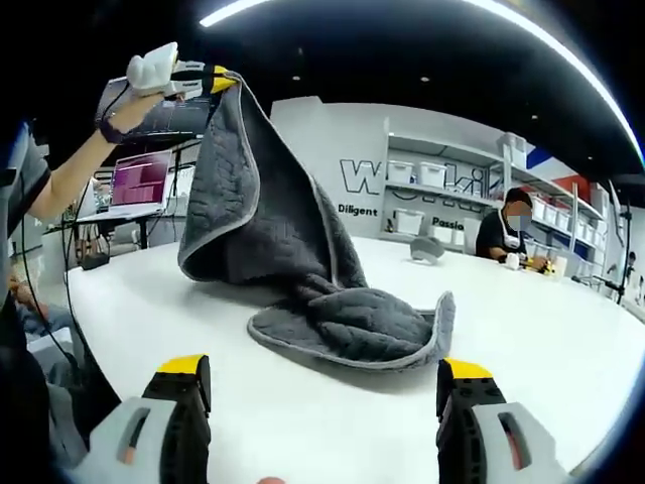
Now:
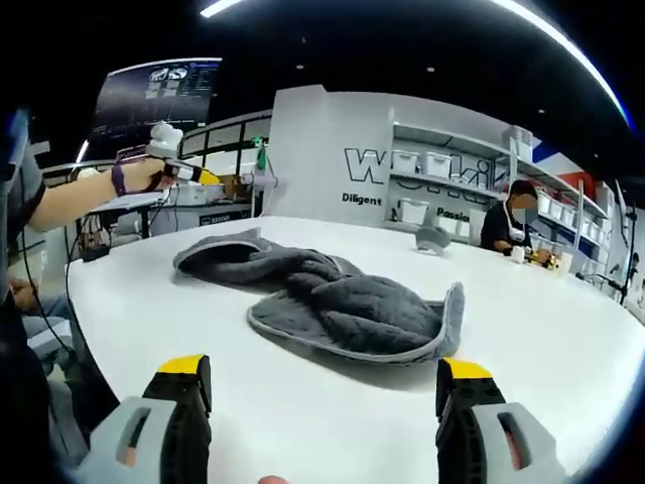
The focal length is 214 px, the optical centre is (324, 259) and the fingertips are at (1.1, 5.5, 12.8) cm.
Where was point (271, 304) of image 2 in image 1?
[270, 315]
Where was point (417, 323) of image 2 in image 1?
[409, 331]
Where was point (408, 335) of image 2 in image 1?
[400, 343]
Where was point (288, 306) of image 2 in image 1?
[287, 316]
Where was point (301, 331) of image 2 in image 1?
[299, 340]
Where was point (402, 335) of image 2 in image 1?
[395, 343]
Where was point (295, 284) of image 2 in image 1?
[293, 296]
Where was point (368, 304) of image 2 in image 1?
[361, 315]
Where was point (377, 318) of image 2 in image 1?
[370, 327]
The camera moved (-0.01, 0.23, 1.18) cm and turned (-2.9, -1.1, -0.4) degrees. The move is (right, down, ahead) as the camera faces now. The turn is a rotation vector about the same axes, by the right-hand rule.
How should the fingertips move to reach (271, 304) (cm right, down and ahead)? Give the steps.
Same point in image 1: (270, 315)
Lens distortion: small
With the camera's turn undone = (270, 315) rotated by (2.9, 1.1, 0.4) degrees = (275, 303)
Parallax in x = 275 - 271 = 4 px, too small to triangulate
Depth ≈ 24.0 cm
Right of the camera ≈ -6.2 cm
Down from the camera ≈ 5.2 cm
Offset = (right, down, depth) - fingertips = (-6.2, 5.2, 24.0) - (1.1, 5.5, 12.8) = (-7.3, -0.3, 11.2) cm
If I closed now, would that point be between the fingertips? no
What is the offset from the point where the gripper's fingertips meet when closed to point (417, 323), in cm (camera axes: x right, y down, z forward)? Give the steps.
Same point in image 1: (409, 331)
Lens distortion: small
With the camera's turn undone = (409, 331) rotated by (2.9, 1.1, 0.4) degrees = (412, 320)
Parallax in x = 412 - 417 = -5 px, too small to triangulate
Depth ≈ 17.3 cm
Right of the camera ≈ 8.4 cm
Down from the camera ≈ 5.7 cm
Offset = (right, down, depth) - fingertips = (8.4, 5.7, 17.3) - (1.1, 5.5, 12.8) = (7.3, 0.2, 4.5) cm
If I closed now, would that point be between the fingertips? no
